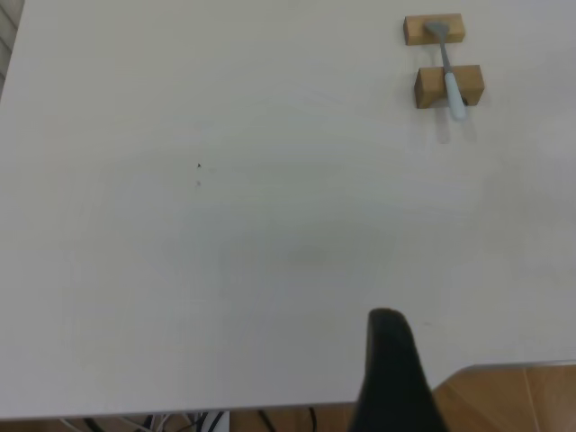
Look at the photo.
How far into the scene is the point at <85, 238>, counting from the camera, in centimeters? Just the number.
51.1
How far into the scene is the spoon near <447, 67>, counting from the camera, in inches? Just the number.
21.4
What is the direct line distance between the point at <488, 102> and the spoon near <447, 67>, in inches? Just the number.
2.2
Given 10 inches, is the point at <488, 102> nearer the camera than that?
no
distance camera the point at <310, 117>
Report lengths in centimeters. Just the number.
55.8
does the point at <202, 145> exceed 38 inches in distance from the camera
no
